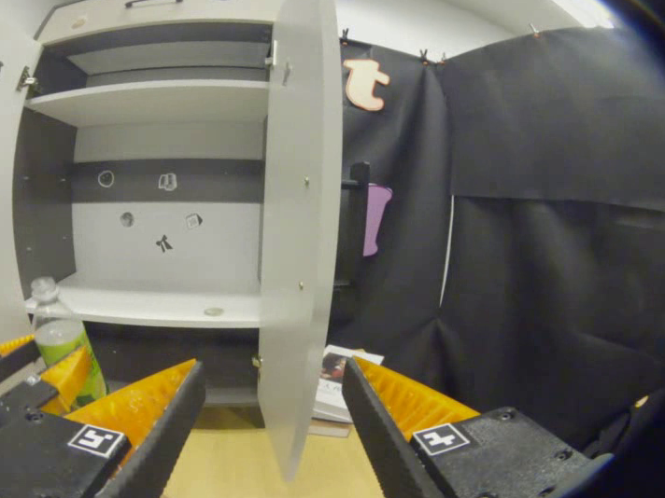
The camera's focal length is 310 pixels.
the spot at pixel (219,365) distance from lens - 636 millimeters
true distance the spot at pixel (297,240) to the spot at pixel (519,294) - 956 millimeters
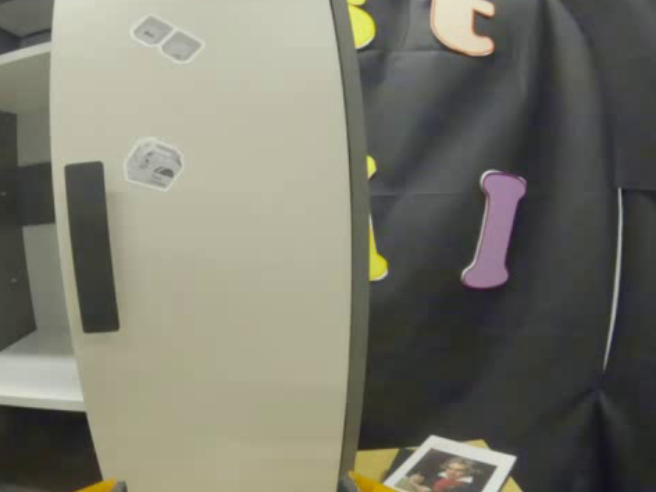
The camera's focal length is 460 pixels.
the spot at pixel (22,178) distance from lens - 561 millimeters
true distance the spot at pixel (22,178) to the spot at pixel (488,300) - 1007 millimeters
